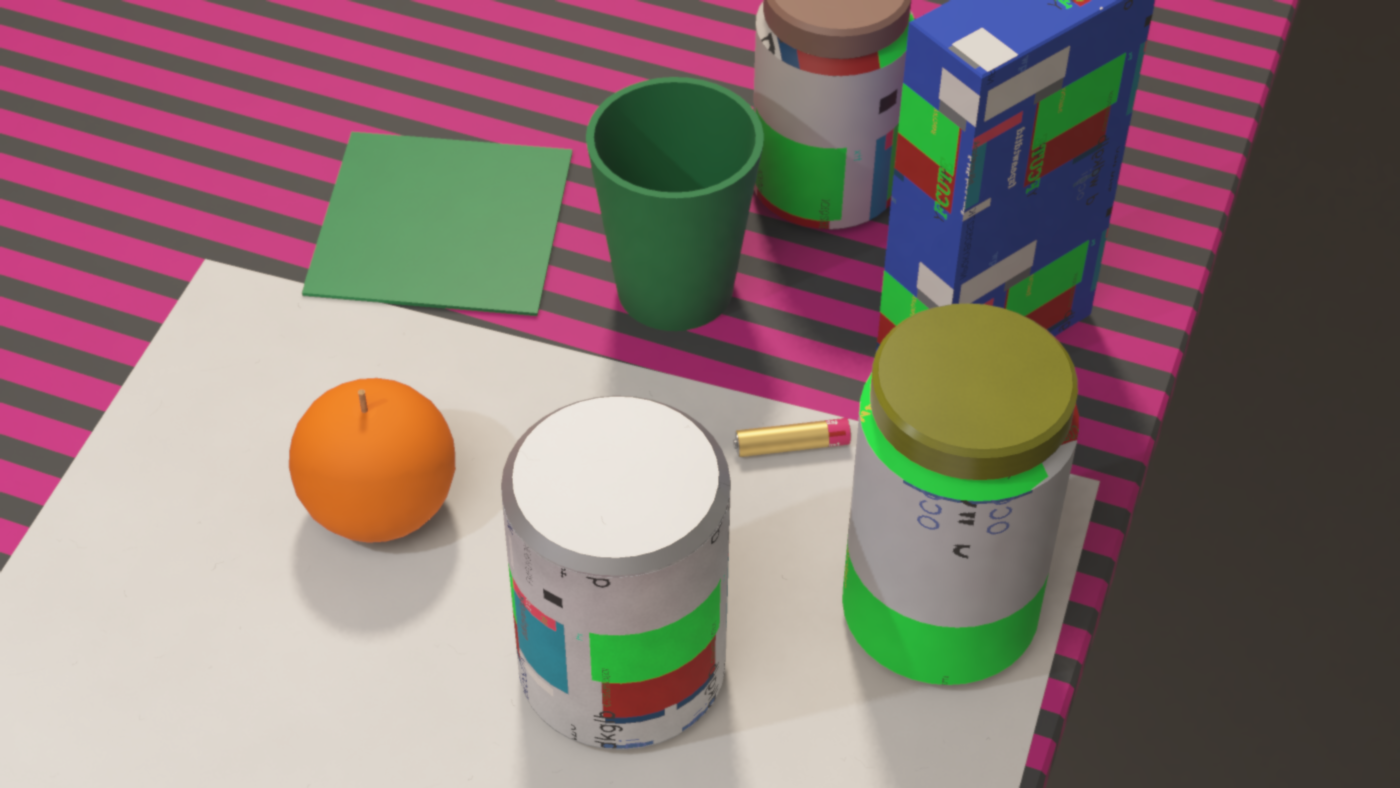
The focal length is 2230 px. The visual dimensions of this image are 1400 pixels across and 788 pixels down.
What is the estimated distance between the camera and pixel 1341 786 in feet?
6.067

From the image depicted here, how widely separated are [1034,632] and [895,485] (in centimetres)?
11.2

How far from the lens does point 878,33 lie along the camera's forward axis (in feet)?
2.838

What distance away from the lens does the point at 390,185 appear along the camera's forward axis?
0.957 meters

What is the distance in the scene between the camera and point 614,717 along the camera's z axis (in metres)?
0.757

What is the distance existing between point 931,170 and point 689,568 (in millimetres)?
185

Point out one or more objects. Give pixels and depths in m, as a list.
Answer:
- tile [440,224]: 0.942 m
- cup [669,231]: 0.852 m

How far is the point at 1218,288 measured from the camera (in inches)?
87.41

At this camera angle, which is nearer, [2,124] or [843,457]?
[843,457]

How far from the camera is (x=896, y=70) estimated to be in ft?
2.902

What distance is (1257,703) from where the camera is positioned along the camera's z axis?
6.240 feet

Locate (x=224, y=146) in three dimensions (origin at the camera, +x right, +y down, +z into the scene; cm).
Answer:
(-20.8, -10.8, 97.6)

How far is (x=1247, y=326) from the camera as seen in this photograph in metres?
2.187

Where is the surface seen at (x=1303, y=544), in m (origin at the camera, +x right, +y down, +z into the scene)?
(0.544, 0.136, 2.013)

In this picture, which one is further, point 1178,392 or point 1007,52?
point 1178,392

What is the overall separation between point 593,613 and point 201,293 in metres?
0.290

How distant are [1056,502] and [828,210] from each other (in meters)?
0.234

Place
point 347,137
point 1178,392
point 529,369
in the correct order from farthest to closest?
point 1178,392
point 347,137
point 529,369
